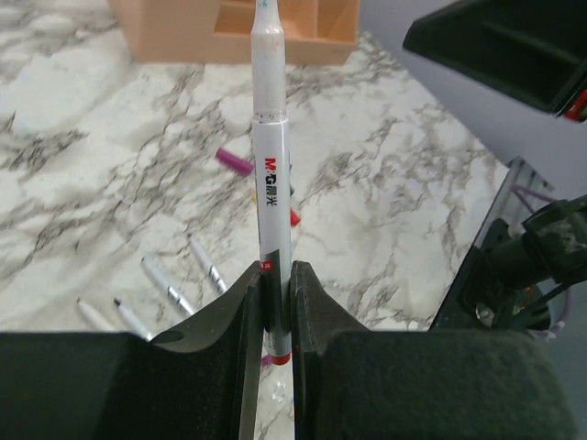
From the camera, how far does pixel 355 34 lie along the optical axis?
54.3cm

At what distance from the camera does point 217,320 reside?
0.09 m

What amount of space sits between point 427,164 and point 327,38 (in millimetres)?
263

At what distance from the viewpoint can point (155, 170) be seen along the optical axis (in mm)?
342

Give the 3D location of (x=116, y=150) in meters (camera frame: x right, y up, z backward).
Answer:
(-0.168, 0.069, -0.334)

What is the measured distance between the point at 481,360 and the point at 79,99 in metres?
0.41

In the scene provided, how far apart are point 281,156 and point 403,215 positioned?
39.4 cm

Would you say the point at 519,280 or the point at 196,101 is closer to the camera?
the point at 196,101

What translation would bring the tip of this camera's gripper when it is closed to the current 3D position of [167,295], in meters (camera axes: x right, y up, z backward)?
(-0.098, -0.039, -0.143)

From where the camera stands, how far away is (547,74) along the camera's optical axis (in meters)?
0.17

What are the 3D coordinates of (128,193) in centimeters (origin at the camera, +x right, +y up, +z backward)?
(-15.0, 2.8, -32.0)

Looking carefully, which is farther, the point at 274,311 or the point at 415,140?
the point at 415,140

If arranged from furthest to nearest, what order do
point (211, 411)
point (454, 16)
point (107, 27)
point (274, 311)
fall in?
point (107, 27)
point (454, 16)
point (274, 311)
point (211, 411)

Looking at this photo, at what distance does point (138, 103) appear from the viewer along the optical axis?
37.1 cm

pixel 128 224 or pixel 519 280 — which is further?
pixel 519 280

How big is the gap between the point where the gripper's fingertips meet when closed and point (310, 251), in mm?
228

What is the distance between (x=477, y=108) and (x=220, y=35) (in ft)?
1.61

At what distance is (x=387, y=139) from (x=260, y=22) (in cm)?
47.7

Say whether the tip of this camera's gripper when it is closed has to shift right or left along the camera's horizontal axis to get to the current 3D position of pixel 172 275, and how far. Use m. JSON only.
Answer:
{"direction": "left", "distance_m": 0.097}

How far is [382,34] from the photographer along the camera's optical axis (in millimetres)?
688

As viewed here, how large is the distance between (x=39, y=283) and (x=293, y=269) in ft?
0.74

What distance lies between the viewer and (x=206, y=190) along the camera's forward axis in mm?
356

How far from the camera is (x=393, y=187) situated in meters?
0.48

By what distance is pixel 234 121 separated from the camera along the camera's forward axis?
0.42m

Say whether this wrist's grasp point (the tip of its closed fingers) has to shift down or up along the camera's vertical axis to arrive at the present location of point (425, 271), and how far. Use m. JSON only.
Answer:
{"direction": "down", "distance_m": 0.038}

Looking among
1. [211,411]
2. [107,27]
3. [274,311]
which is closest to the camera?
[211,411]

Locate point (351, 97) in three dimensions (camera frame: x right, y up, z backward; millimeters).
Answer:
(83, 193, -545)
